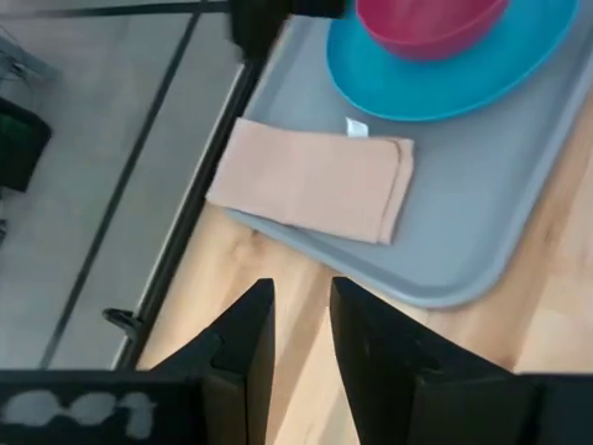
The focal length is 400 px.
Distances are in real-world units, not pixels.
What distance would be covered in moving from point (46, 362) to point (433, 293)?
2.32 metres

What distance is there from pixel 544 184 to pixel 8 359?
9.064ft

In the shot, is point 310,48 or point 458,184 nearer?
point 458,184

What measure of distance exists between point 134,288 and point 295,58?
1.64 meters

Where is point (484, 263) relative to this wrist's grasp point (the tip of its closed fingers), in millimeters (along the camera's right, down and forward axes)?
(170, 18, 268)

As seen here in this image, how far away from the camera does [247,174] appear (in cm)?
53.7

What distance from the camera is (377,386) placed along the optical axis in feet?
0.24

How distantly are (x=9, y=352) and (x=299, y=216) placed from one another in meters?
2.53

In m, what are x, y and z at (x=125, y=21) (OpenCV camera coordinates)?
(-1.173, -1.375, 2.660)

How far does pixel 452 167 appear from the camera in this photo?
41.9cm

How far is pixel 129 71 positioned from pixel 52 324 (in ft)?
5.21

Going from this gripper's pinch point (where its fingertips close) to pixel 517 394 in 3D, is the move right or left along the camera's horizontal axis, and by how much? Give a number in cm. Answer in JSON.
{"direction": "right", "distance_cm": 1.9}

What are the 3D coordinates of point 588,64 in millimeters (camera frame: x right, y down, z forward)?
(265, -143, 381)

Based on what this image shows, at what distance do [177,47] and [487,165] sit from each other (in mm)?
2292

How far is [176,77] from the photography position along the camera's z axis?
221.6 cm

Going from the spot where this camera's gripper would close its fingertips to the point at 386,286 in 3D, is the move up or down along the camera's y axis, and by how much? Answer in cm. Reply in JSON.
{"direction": "down", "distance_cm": 4.2}

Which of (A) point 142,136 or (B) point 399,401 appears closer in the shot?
(B) point 399,401

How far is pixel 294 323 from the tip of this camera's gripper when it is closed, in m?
0.35

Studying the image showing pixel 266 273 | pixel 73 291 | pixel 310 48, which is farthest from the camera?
pixel 73 291

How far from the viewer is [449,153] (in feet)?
1.39

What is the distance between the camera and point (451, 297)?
0.37 m

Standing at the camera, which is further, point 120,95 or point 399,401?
point 120,95

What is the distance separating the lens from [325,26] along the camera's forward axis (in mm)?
554

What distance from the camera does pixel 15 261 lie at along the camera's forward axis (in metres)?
2.44

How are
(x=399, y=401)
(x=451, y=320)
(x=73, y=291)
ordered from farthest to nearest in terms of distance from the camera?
(x=73, y=291) > (x=451, y=320) > (x=399, y=401)

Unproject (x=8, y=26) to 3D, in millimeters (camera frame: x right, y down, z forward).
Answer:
(-2760, -1876, 3626)

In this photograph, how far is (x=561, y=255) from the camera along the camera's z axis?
1.164ft
